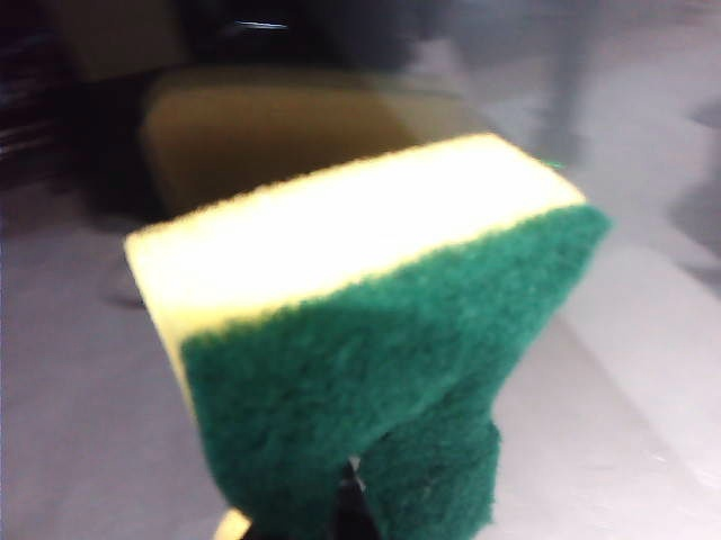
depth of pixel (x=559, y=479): 0.57 m
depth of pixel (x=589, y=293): 0.80 m
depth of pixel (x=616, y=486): 0.56 m
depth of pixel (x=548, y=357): 0.71 m
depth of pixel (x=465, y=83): 1.11 m
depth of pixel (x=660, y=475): 0.56 m
